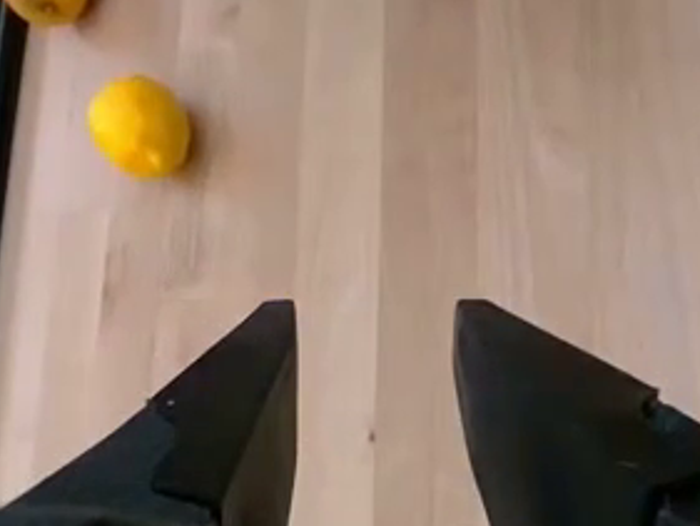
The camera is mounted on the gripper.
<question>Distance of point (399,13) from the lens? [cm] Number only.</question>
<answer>37.8</answer>
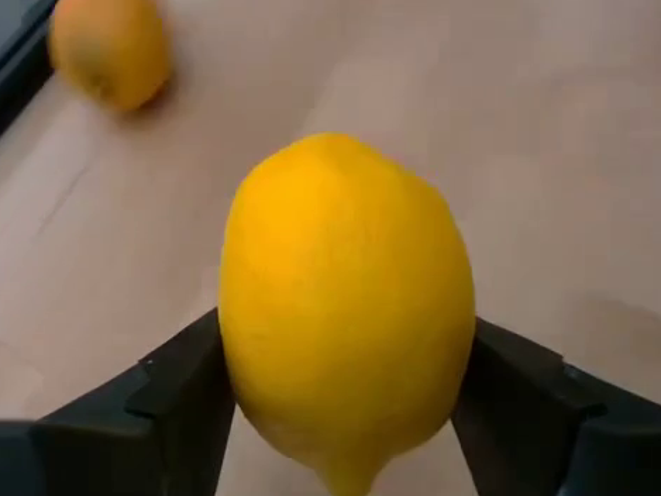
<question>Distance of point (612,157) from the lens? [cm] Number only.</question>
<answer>21.1</answer>
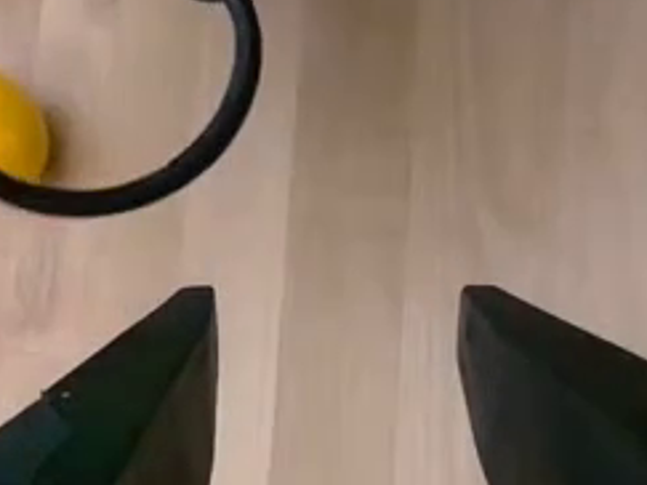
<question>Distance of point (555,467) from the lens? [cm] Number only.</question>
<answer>8.5</answer>
